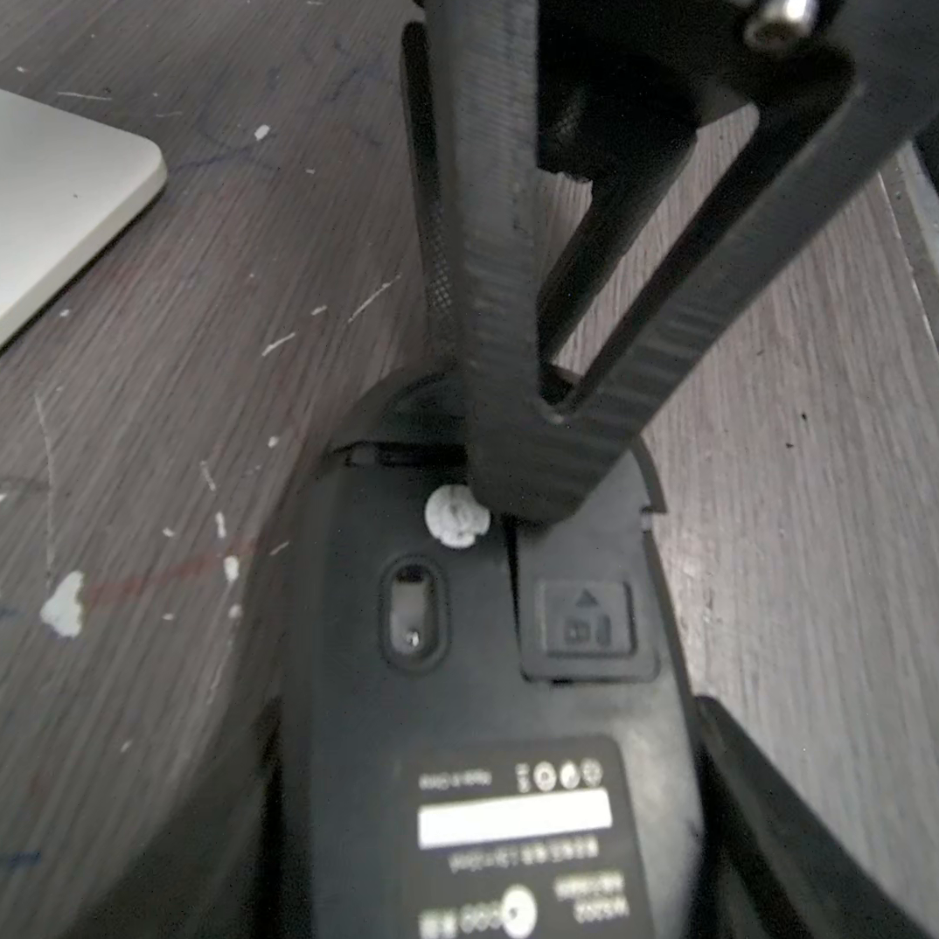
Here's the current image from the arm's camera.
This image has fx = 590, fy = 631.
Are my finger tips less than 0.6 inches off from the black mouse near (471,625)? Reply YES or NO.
NO
